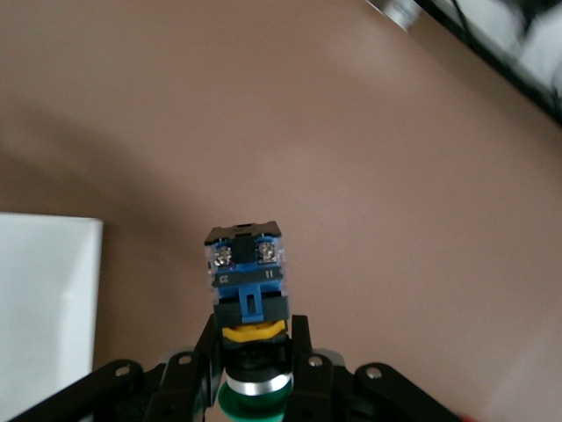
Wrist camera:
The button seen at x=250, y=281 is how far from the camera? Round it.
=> 0.13 m
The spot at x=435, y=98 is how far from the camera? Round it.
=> 0.44 m
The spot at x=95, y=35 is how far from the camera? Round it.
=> 0.39 m
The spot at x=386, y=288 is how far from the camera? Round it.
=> 0.44 m
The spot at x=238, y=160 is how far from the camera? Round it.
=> 0.41 m
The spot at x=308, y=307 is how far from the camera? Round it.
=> 0.43 m
